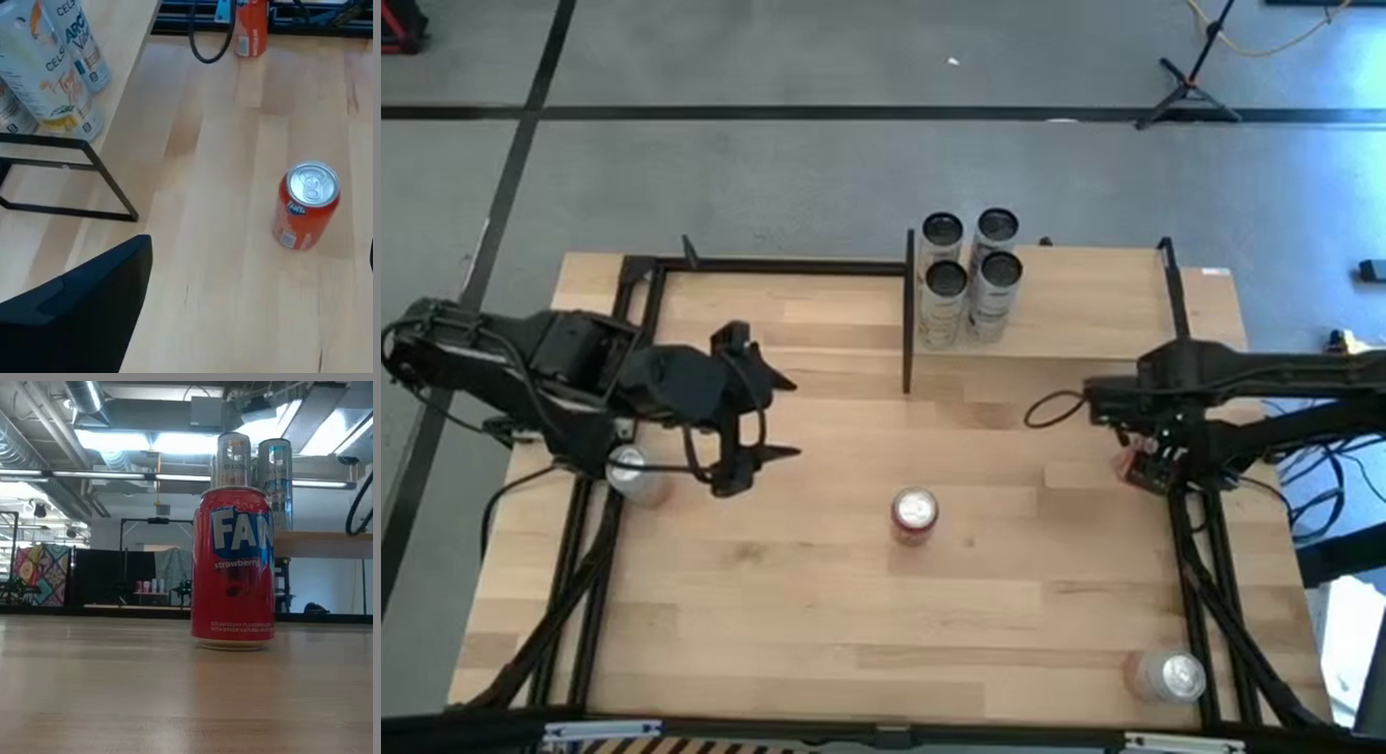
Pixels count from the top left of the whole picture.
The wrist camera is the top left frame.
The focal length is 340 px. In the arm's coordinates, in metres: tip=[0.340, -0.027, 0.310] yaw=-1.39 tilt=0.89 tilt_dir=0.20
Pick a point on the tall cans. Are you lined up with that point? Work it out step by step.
Tall cans: at (18, 62)
Going straight down, the gripper lands at: (244, 351)
Error right in the picture ≈ -0.170 m
Error up in the picture ≈ 0.173 m
Picture right, in the arm's axes = (cos(yaw), sin(yaw)) = (cos(-1.39), sin(-1.39)) = (0.180, -0.984)
Picture up, in the arm's axes = (-sin(yaw), cos(yaw)) = (0.984, 0.180)
Move = error right × picture right + error up × picture up = -0.170 × (0.180, -0.984) + 0.173 × (0.984, 0.180) = (0.140, 0.198) m
New position = tip + move = (0.340, -0.027) + (0.140, 0.198) = (0.480, 0.171) m
Distance to move = √(0.140² + 0.198²) = 0.242 m
Lined up (within 0.02 m)? 0.242 ≥ 0.02, so no
